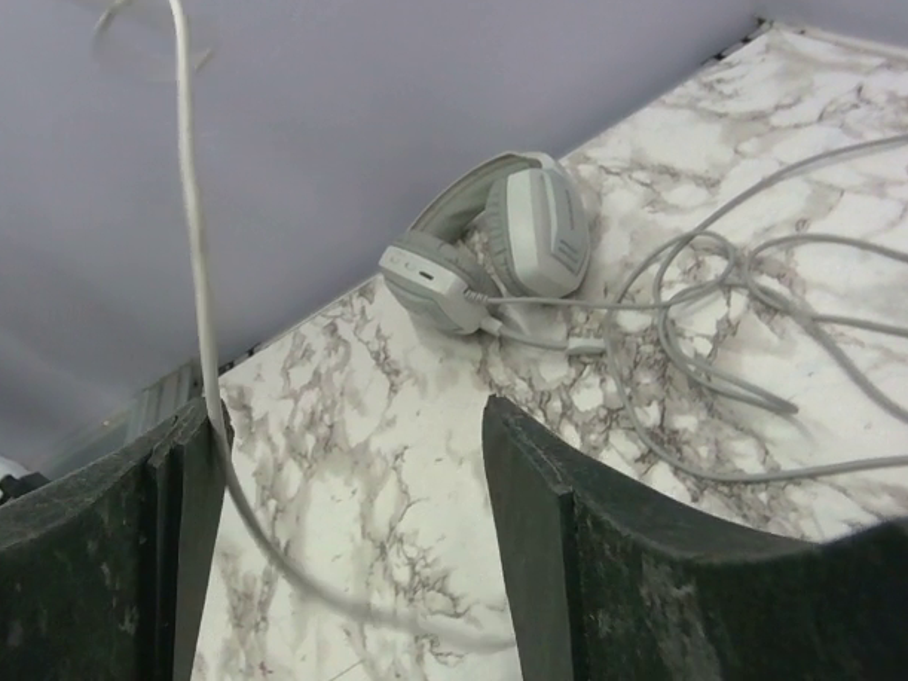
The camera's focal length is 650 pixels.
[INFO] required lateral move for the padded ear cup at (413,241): right
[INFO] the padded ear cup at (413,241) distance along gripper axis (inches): 12.1
